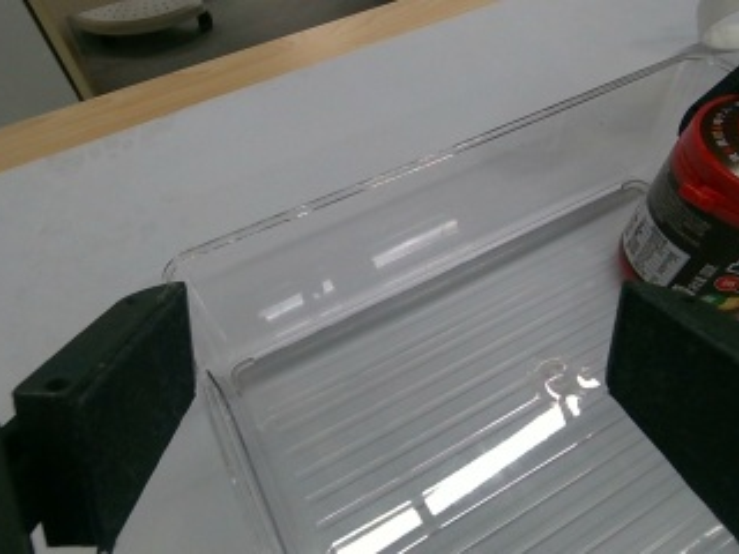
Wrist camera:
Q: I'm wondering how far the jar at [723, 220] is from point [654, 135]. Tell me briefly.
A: ~10.5 centimeters
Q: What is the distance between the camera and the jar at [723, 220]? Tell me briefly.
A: 18.7 centimeters.
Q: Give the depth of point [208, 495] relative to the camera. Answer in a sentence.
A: Point [208, 495] sits about 19.6 centimeters away.
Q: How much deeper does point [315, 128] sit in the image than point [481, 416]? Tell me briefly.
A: About 13.0 centimeters.
